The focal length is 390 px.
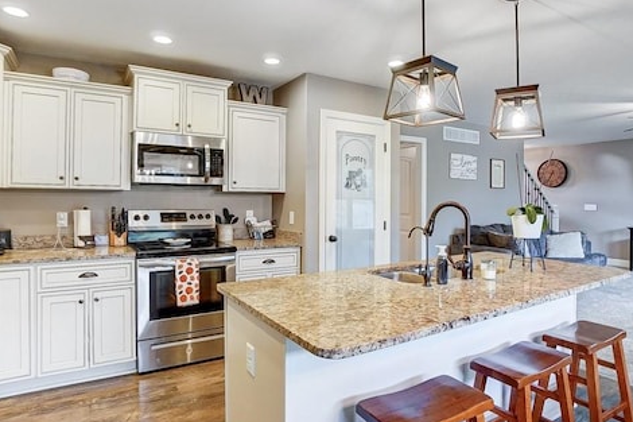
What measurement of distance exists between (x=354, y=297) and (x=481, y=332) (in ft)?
2.40

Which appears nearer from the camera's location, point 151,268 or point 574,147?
point 151,268

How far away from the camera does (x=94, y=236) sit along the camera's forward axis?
3.39 metres

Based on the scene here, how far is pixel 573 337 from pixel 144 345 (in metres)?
2.85

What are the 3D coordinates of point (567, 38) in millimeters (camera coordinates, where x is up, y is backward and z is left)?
(1294, -2887, -1883)

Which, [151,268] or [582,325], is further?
[151,268]

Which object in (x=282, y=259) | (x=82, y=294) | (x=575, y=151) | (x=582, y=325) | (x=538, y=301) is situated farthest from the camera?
(x=575, y=151)

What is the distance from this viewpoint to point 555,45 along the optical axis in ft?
9.90

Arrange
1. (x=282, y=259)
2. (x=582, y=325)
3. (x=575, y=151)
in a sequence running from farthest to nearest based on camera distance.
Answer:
(x=575, y=151)
(x=282, y=259)
(x=582, y=325)

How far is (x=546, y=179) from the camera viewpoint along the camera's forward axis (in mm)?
8931

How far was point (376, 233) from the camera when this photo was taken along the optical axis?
13.5ft

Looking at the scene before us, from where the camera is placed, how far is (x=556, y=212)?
8154 mm

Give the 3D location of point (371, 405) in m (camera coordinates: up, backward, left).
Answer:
(-0.68, -1.41, -0.19)

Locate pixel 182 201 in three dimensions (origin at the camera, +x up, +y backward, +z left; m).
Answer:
(0.10, -3.82, 1.29)

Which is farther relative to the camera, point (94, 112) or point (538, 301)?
point (94, 112)

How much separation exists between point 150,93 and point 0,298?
1.82 meters

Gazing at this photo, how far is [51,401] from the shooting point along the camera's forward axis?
2.69m

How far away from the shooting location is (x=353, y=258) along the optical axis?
400 cm

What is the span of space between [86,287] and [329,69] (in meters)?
2.64

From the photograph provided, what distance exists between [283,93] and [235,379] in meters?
3.02

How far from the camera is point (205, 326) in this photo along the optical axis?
10.8 feet

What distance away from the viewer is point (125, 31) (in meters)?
2.79

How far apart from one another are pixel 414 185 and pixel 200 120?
3282 mm
